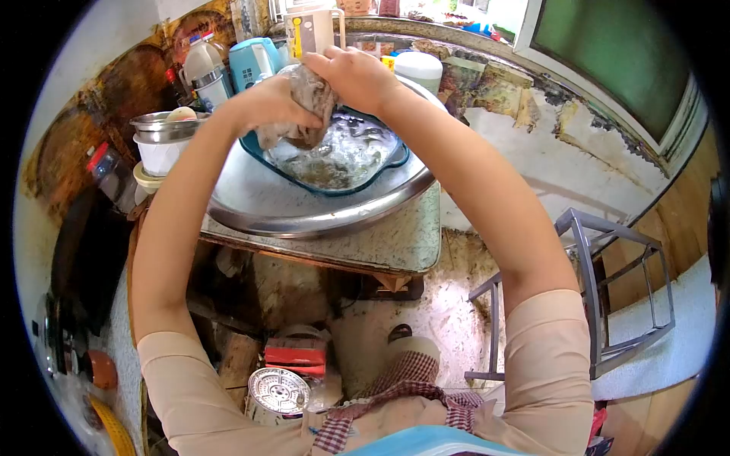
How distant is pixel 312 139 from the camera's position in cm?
28.2

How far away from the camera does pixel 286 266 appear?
1092 millimetres

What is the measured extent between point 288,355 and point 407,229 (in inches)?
22.51

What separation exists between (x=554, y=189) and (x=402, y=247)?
90.1 centimetres

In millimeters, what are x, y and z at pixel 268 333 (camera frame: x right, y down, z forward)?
(-407, 404, 813)

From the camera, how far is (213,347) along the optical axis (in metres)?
0.610

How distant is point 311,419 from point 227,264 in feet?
2.885

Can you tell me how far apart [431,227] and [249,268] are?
3.243ft

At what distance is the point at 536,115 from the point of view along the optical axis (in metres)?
0.549

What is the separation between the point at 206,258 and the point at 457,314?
118.8cm

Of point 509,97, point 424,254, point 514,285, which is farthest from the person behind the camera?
point 509,97

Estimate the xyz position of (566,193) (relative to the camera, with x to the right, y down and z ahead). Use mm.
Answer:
(894, -175, 765)

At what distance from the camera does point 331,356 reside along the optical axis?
0.880 metres

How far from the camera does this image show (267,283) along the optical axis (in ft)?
3.451

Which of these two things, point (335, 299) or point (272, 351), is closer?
point (272, 351)

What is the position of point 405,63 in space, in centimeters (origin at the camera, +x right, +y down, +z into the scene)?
(7.6, -36.5, 40.2)

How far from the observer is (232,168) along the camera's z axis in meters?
0.314

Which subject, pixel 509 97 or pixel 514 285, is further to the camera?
pixel 509 97

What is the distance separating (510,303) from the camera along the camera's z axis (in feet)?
0.574

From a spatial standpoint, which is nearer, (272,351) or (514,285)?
(514,285)

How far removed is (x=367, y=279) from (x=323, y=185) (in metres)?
0.675

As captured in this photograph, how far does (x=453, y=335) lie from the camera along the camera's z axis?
94.6 centimetres

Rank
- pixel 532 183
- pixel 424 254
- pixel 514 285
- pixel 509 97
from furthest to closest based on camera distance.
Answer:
pixel 532 183
pixel 509 97
pixel 424 254
pixel 514 285
